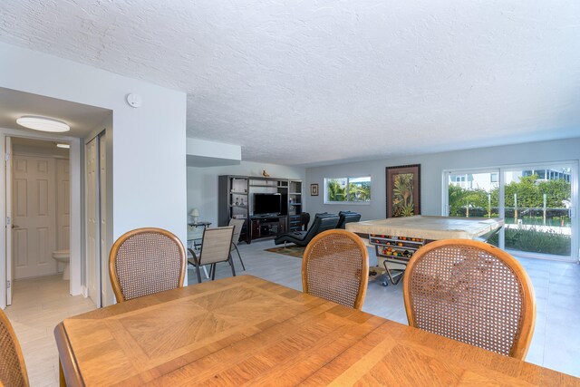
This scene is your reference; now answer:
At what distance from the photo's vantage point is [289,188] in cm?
856

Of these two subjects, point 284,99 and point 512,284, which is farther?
point 284,99

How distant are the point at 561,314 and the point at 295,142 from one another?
414cm

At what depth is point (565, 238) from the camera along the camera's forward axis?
497 centimetres

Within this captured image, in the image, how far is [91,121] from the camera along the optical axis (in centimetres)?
260

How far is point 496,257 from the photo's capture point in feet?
3.33

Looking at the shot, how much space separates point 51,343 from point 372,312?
9.35ft

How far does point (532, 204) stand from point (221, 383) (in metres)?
6.60

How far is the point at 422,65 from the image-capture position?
2160 millimetres

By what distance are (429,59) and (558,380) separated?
203 centimetres

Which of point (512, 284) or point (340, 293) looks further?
point (340, 293)

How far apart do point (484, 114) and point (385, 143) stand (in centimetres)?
193

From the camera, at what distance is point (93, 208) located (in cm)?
297

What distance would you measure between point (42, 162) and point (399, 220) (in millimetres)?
5323

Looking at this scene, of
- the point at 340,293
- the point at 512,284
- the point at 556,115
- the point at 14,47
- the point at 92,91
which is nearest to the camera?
the point at 512,284

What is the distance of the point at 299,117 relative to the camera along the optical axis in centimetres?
357

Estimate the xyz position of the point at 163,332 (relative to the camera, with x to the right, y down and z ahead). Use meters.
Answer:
(-0.45, 0.49, 0.98)

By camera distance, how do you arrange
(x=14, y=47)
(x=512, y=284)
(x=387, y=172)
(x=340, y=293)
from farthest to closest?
(x=387, y=172) > (x=14, y=47) > (x=340, y=293) > (x=512, y=284)

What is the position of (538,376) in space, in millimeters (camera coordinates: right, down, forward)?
(645, 475, 718)

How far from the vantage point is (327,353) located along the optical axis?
2.77 feet

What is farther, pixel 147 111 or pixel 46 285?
pixel 46 285

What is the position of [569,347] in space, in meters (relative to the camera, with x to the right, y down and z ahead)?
(2.17, 1.20, 2.15)

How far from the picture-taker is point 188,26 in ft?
5.39
